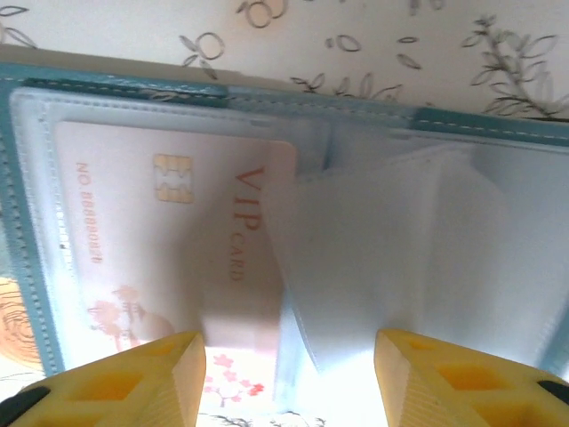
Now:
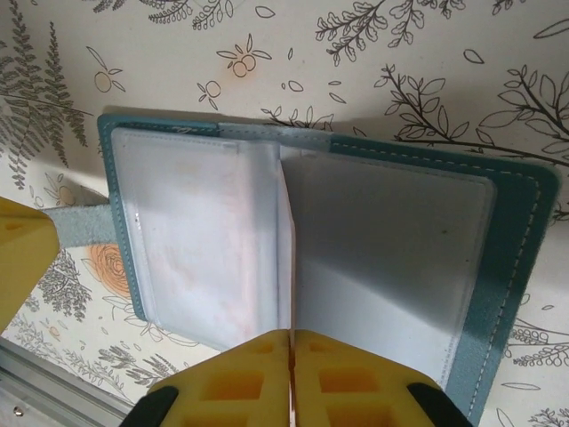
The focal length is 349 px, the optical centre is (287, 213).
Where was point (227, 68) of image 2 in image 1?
[236, 12]
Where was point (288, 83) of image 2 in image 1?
[338, 38]
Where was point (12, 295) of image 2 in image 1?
out of view
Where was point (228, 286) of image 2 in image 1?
[238, 335]
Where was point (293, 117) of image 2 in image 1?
[341, 90]
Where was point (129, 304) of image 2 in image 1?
hidden
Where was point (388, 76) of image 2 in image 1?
[484, 31]
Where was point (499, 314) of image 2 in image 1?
out of view
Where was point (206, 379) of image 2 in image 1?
on the gripper
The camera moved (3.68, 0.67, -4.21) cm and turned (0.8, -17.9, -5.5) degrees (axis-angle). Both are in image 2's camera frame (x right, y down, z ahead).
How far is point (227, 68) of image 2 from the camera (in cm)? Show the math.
Same point in image 1: (236, 12)
Lens distortion: small
Without the rotation = (236, 12) rotated by (-0.8, 17.9, 5.5) degrees = (365, 17)
Shift in x = 365 − 227 = 138 px
Pixels from centre = 365 − 287 = 78 px
Depth = (focal length × move right − pixels from centre × move ahead) / shift = (349 × 3.68 − 78 × (-4.21)) / 138 = (1284.32 − (-328.38)) / 138 = 1612.7 / 138 = 11.7 cm
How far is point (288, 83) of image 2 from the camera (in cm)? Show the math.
Same point in image 1: (338, 38)
Lens distortion: small
Without the rotation = (338, 38) rotated by (-0.8, 17.9, 5.5) degrees = (477, 37)
Shift in x = 477 − 288 = 189 px
Pixels from centre = 477 − 287 = 190 px
Depth = (focal length × move right − pixels from centre × move ahead) / shift = (349 × 3.68 − 190 × (-4.21)) / 189 = (1284.32 − (-799.9)) / 189 = 2084.22 / 189 = 11.0 cm
